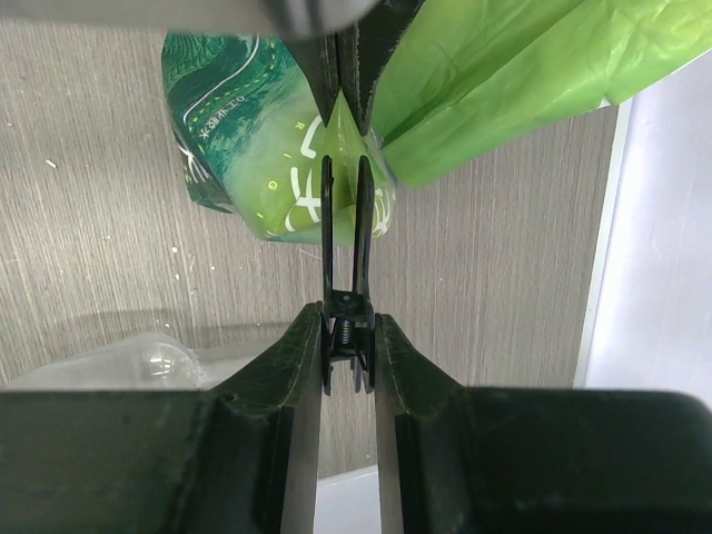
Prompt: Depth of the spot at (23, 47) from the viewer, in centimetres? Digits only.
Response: 26.1

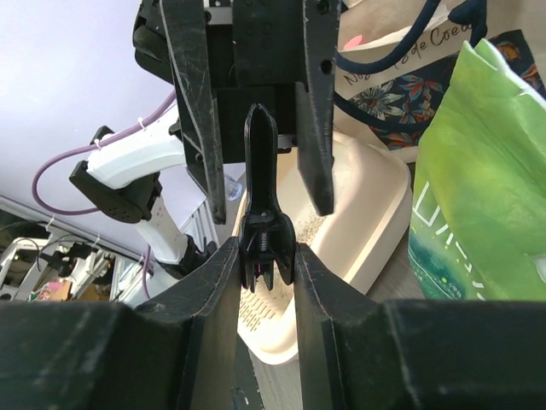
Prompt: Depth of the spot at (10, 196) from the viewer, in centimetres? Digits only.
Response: 85.2

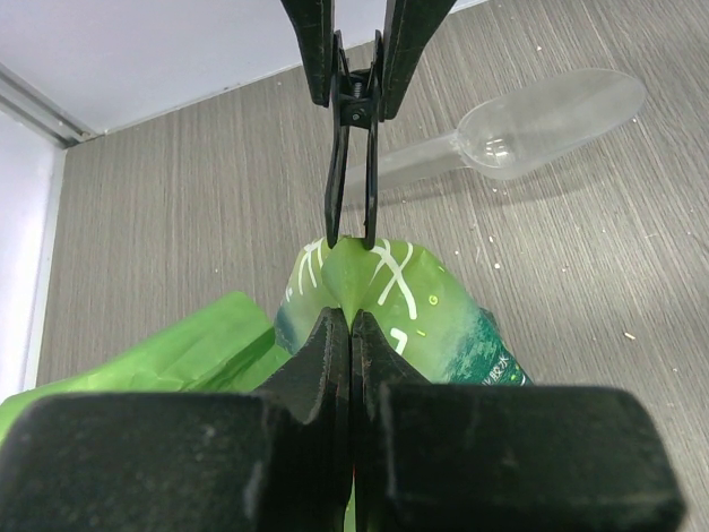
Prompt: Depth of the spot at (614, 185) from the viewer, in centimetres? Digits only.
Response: 31.6

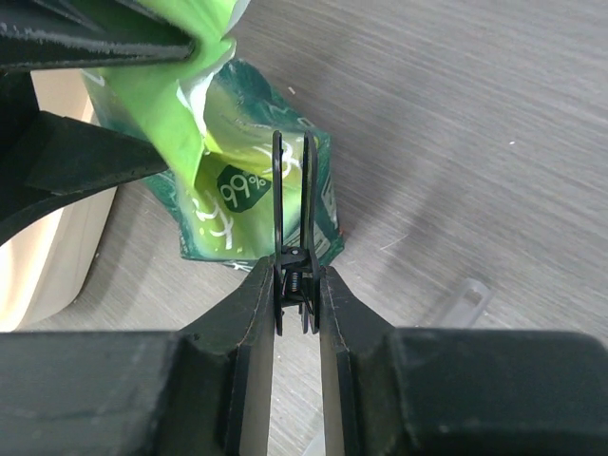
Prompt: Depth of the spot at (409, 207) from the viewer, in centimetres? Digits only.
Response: 32.9

